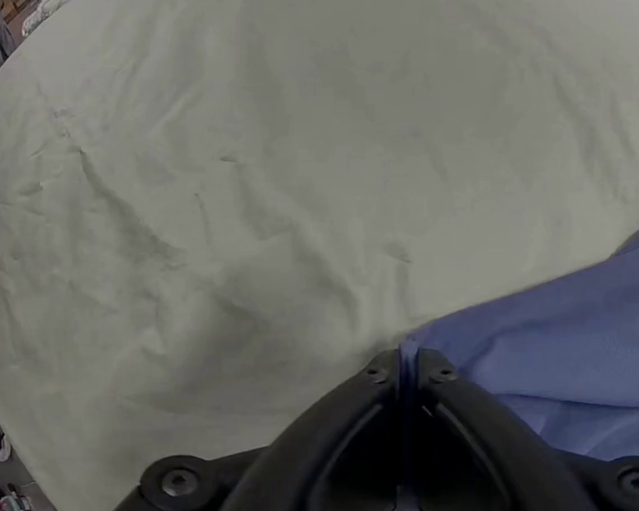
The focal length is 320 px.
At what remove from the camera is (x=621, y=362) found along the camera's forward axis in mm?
110

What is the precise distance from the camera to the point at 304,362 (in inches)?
5.13

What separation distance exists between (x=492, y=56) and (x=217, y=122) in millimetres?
194

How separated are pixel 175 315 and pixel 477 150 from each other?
0.572 ft

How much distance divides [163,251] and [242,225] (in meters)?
0.044

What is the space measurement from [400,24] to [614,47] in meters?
0.233

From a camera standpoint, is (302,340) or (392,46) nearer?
(302,340)

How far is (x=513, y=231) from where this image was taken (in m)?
0.133

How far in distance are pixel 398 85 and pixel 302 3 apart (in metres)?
0.135

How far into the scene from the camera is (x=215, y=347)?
0.136 meters

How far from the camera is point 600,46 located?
0.562ft

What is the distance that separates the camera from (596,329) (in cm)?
11.8

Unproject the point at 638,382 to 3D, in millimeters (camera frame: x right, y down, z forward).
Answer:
(166, 81, 105)

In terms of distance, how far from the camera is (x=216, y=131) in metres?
0.172

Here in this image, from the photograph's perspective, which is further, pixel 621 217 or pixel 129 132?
pixel 129 132

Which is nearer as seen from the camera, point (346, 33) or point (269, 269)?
point (269, 269)

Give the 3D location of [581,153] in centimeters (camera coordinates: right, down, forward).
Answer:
(15.7, -6.0, 14.0)

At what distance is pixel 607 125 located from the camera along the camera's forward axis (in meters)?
0.143

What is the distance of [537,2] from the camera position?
0.655 feet

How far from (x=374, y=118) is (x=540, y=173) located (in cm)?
10.0

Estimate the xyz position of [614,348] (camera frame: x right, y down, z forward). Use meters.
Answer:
(0.148, 0.057, 0.113)
